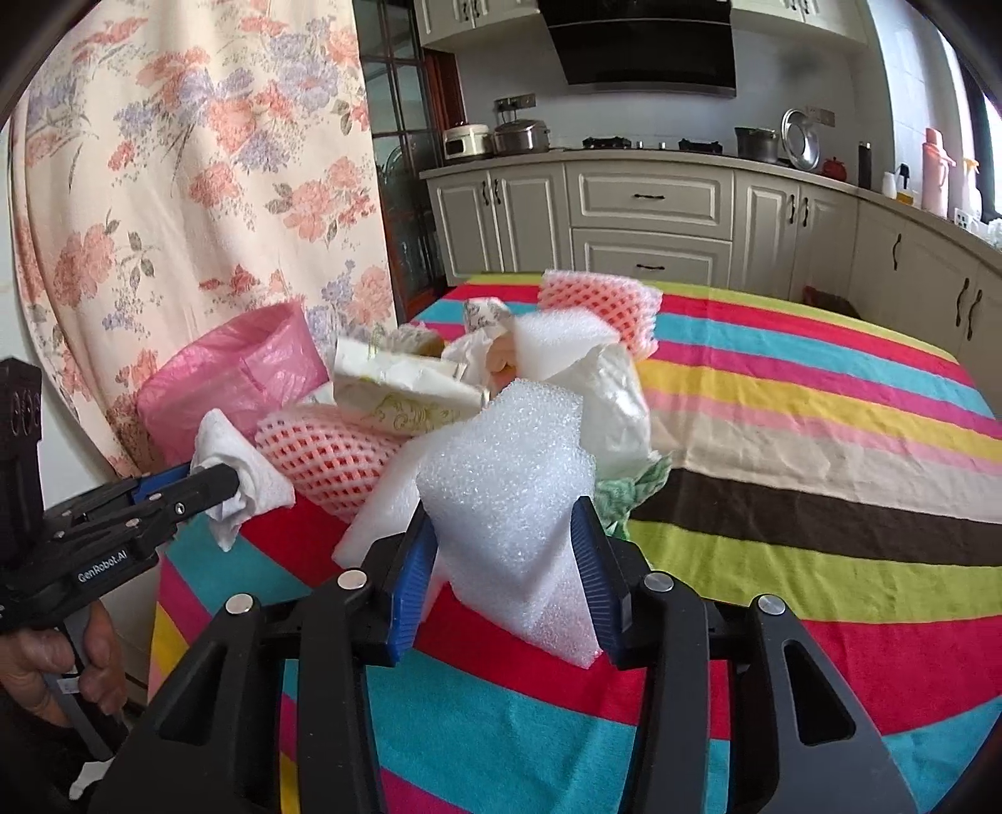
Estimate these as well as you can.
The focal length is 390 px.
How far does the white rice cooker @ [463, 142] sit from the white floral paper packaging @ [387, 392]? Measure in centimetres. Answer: 204.4
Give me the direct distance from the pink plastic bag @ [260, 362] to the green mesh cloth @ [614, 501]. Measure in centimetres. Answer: 32.1
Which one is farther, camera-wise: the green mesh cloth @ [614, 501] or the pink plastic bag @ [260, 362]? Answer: pink plastic bag
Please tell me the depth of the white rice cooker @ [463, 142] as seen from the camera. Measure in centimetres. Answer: 166.9
